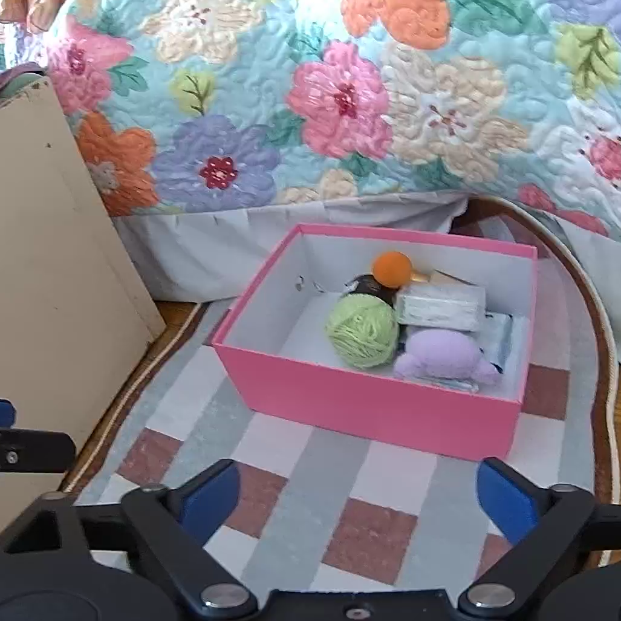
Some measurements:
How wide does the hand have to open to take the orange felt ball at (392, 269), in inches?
1.6 inches
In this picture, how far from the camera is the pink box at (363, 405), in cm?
39.3 centimetres
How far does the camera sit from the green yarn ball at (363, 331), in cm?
44.1 centimetres
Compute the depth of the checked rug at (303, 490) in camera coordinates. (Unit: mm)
415 millimetres
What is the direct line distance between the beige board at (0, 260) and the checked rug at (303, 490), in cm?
38.5 centimetres
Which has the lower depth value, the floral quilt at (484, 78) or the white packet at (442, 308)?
the floral quilt
